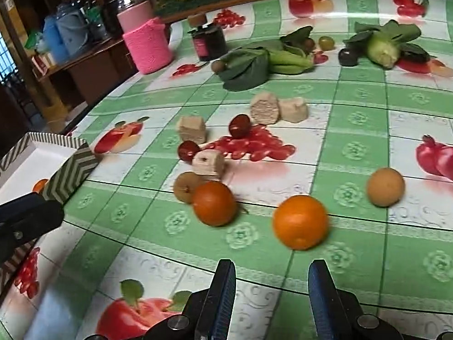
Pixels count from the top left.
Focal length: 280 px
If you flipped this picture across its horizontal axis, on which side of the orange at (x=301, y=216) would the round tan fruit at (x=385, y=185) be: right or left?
right
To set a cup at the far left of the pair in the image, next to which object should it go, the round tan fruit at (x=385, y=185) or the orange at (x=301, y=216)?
the orange
